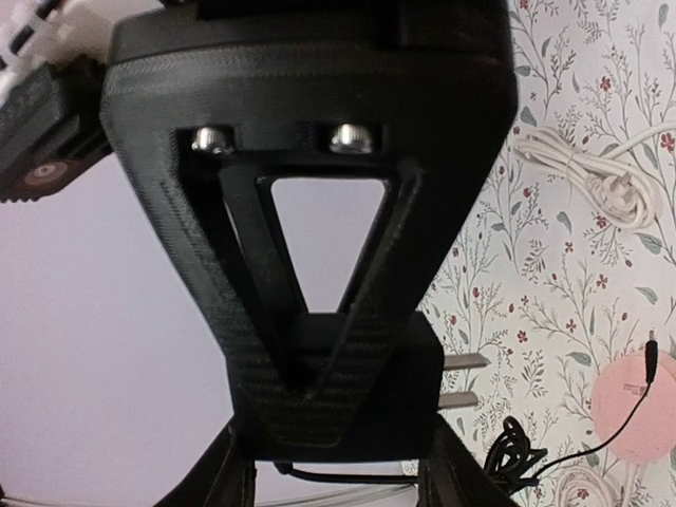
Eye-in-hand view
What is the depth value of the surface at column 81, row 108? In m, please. Approx. 0.074 m.
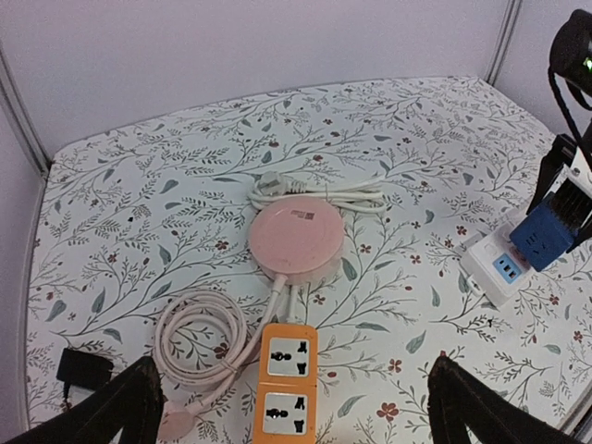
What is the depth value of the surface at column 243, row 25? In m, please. Approx. 0.482 m.
